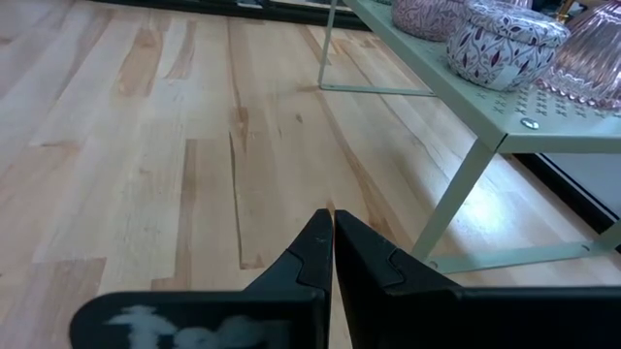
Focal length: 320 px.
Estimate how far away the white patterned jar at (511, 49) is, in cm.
18.2
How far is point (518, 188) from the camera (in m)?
0.36
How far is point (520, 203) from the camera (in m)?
0.34
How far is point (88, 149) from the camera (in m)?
0.28
